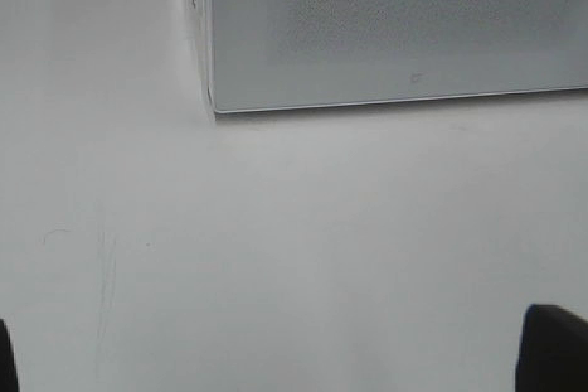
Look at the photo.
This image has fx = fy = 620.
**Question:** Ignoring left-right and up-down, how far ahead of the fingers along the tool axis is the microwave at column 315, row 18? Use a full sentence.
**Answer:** Along the gripper's pointing direction, the microwave at column 315, row 18 lies ahead of the fingertips by 373 millimeters.

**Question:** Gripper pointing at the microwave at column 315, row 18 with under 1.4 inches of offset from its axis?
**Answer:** No.

